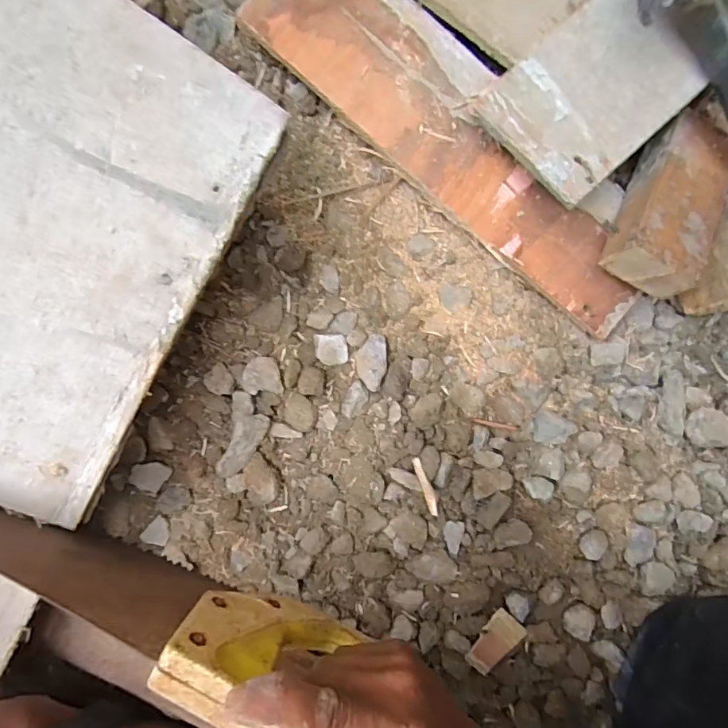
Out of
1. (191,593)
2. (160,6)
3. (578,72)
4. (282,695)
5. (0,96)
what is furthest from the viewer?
(160,6)

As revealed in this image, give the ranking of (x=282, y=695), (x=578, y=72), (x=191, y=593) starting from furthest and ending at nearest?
(x=578, y=72)
(x=191, y=593)
(x=282, y=695)

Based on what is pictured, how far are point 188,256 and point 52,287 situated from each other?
67 millimetres

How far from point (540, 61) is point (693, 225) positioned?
0.467ft

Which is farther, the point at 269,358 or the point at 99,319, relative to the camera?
the point at 269,358

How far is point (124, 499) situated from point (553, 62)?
0.425 m

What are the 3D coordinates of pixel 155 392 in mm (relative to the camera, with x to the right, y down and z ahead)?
(-157, 21, 371)

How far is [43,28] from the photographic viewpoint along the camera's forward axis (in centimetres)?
22.1

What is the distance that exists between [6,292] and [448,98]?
0.976ft

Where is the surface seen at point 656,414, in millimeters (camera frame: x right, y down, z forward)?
(207, 36, 350)

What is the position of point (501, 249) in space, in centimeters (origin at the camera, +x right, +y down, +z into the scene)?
(9.6, -8.0, 34.7)

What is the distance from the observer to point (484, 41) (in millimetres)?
336

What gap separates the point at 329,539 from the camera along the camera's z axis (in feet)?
1.211

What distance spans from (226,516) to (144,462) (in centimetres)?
7.2

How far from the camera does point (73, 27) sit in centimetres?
22.3

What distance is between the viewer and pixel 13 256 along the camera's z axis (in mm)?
239

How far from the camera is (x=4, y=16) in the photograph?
0.217 metres

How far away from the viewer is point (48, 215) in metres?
0.240

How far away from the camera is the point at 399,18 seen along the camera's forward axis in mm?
344

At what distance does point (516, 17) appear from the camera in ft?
1.080

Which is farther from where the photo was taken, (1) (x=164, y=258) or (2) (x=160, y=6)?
(2) (x=160, y=6)

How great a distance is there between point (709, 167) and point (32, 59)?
39.2 cm

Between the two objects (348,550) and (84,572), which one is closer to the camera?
(84,572)
